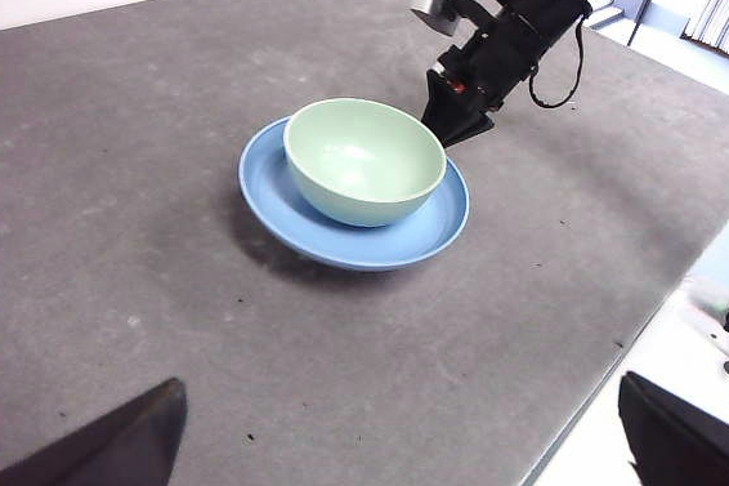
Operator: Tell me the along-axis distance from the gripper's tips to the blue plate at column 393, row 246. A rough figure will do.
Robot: 0.38m
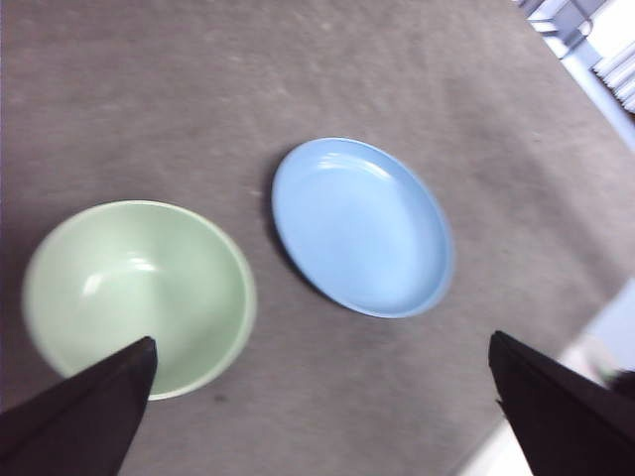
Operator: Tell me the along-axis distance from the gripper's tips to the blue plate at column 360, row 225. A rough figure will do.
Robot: 0.34m
